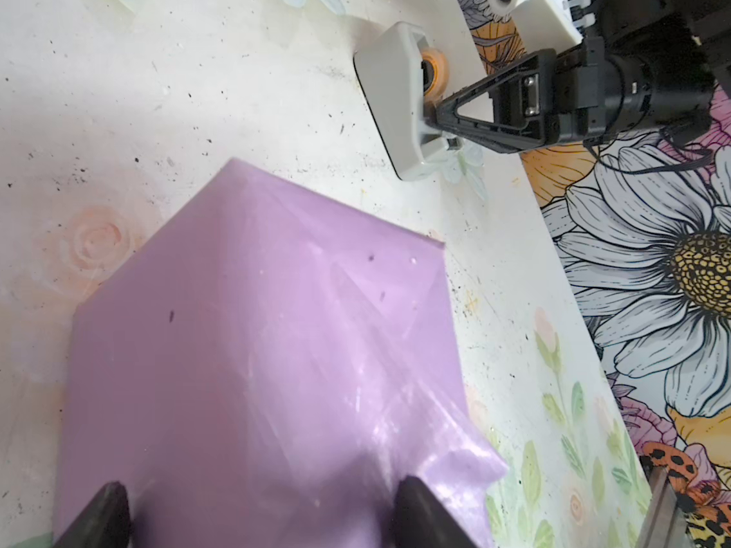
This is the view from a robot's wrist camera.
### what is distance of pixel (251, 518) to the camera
7.3 cm.

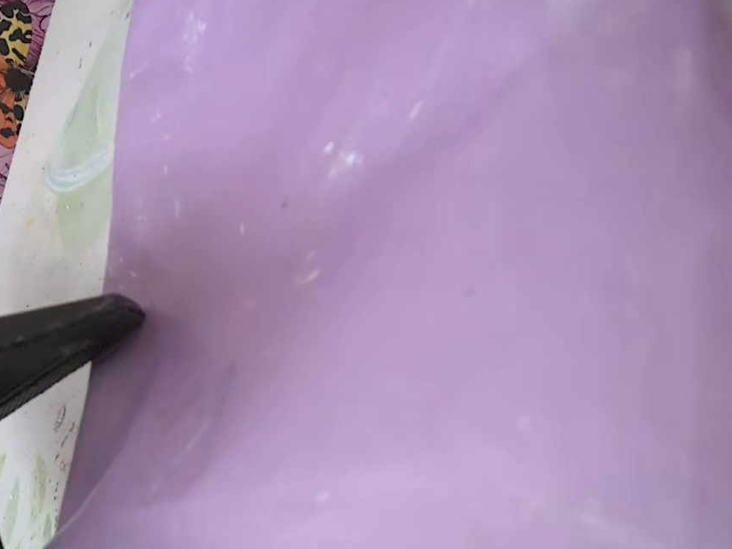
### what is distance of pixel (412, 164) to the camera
7.1 cm.

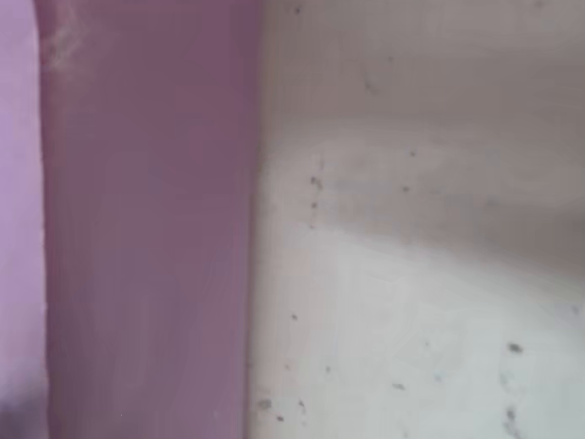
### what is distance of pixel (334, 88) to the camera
13.5 cm.

